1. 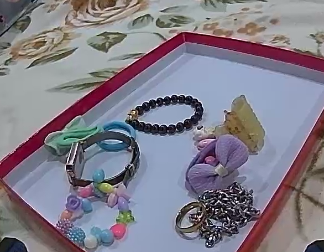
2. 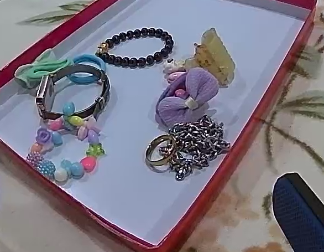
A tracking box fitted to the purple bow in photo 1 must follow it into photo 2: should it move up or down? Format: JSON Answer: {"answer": "up"}
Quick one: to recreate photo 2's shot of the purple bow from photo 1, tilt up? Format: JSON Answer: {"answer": "no"}
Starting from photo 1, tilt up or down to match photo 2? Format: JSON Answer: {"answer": "down"}
